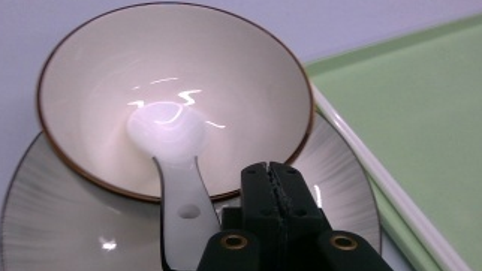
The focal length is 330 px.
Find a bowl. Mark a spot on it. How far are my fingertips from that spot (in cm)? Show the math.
Where the fingertips would meet: pixel (267, 190), depth ~ 11.4 cm
Bowl: pixel (180, 53), depth ~ 17.7 cm
Ahead = object depth - fingertip depth = 17.7 - 11.4 = 6.3 cm
Right of the fingertips ~ -4.2 cm
Down from the fingertips ~ -7.1 cm
Straight-line distance = sqrt(ahead**2 + right**2 + down**2) = sqrt(6.3**2 + (-4.2)**2 + (-7.1)**2) = 10.4 cm
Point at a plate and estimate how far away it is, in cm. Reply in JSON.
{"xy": [80, 232], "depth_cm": 16.2}
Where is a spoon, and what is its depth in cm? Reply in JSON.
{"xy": [165, 123], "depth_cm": 18.1}
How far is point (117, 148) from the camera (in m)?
0.17
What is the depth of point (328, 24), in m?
0.31
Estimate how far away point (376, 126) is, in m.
0.25
